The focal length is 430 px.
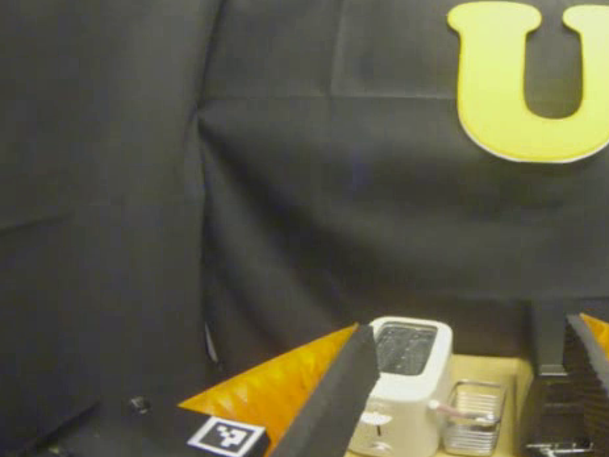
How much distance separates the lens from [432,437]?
0.498m

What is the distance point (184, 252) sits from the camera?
84.3cm

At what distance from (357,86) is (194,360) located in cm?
73.6

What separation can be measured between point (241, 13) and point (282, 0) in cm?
9.7

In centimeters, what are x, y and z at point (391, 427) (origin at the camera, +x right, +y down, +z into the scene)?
(8.1, 29.1, 47.9)

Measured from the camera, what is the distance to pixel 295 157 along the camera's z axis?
0.832 m

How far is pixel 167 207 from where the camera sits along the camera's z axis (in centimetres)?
79.1

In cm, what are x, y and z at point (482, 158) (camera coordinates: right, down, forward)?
(31.2, -13.7, 68.4)

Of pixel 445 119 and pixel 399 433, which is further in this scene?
pixel 445 119

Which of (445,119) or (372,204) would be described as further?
(372,204)

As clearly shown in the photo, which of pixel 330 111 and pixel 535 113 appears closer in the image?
pixel 535 113

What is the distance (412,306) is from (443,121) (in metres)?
0.422

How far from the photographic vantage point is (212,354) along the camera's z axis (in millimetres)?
1005

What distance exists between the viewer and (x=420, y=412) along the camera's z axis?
1.518ft

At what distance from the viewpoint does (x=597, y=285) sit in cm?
64.7

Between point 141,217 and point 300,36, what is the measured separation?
51.3 cm

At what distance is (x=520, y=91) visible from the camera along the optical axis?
24.85 inches

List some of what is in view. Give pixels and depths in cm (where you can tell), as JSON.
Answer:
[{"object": "small wire basket", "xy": [475, 419]}, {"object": "white toaster", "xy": [404, 387], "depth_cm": 47.7}]
